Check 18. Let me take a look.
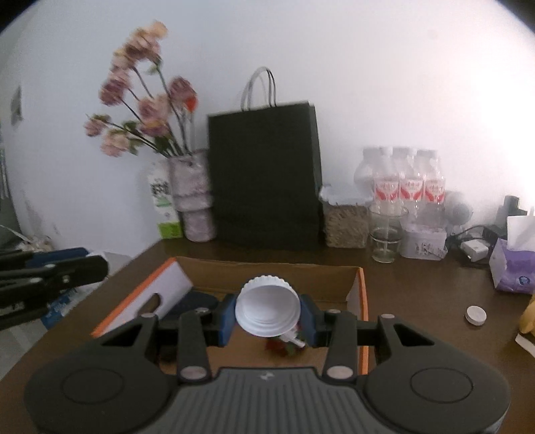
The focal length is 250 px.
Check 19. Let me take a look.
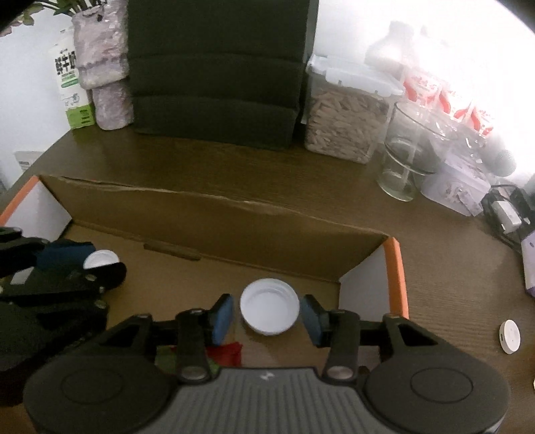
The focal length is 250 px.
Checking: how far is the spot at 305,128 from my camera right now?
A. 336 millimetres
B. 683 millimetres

A

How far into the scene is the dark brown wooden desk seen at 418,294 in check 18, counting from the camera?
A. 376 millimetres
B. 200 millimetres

A

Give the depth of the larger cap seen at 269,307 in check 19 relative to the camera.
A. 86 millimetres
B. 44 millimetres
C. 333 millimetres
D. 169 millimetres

D

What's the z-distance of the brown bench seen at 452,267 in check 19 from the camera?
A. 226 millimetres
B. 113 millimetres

A

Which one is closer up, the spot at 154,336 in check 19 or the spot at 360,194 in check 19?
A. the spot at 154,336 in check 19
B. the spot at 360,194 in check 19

A

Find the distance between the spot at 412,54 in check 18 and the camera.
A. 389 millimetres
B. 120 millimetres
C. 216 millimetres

A

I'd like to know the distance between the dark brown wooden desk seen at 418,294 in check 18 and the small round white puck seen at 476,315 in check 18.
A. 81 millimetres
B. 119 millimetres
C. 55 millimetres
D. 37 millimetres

B

